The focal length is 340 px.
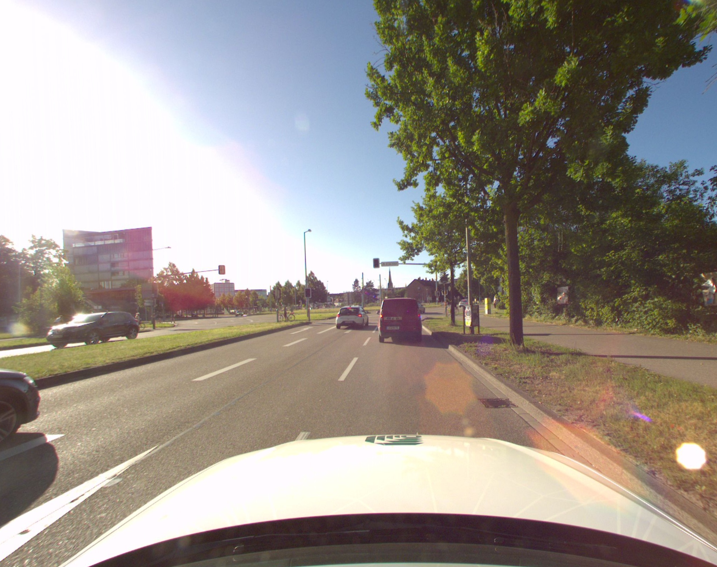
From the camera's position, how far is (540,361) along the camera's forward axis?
23.2ft

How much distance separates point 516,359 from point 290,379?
5.16 meters

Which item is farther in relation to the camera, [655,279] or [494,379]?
[655,279]

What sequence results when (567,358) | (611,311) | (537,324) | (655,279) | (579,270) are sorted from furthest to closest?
(537,324)
(579,270)
(611,311)
(655,279)
(567,358)

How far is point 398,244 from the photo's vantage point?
71.3 feet

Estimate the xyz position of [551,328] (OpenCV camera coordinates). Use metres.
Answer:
(8.25, 1.89, 13.89)

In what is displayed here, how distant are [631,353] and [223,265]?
36.6 metres

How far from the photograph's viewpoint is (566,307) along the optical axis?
52.3 feet

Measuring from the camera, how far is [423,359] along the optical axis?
30.1 feet

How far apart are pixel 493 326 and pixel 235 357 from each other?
12450mm

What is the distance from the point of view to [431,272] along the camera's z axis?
20620 mm

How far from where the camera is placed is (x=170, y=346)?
12379 millimetres

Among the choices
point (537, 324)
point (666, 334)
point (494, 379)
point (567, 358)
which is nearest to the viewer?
point (494, 379)

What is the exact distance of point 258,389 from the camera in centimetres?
631

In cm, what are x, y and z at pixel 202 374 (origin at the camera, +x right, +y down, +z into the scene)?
(-355, 207, 814)

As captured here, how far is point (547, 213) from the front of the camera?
905 centimetres

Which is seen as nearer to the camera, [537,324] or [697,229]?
[697,229]

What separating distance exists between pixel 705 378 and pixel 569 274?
11.4 m

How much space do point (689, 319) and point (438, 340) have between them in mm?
7843

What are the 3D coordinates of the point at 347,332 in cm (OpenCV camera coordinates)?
(-51, 271, 1897)

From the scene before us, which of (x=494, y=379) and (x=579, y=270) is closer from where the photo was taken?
(x=494, y=379)

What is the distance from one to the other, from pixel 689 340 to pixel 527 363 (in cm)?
502

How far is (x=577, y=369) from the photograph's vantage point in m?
6.48
